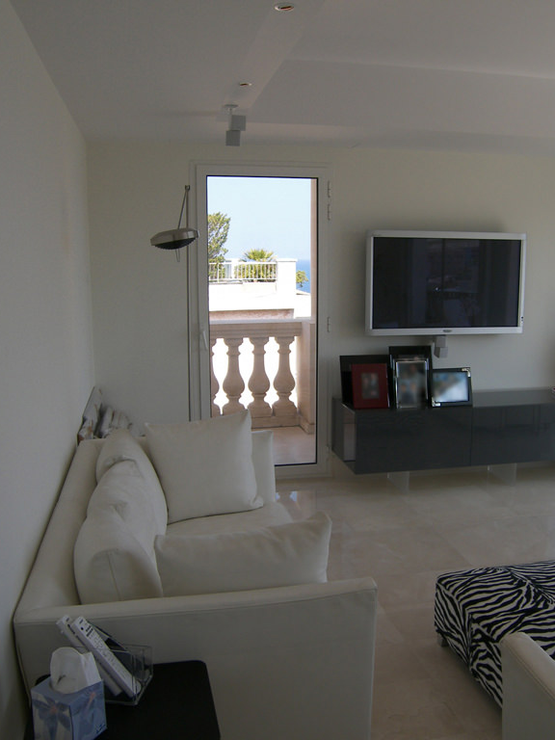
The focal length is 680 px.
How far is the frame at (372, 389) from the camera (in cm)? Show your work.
Opposite edges: (369, 363), (369, 409)
Real size ≈ 30.8 cm
Size in the image = 409 - 363 = 46 px
Depth = focal length * real size / size in the image = 680 * 30.8 / 46 = 455.3 cm
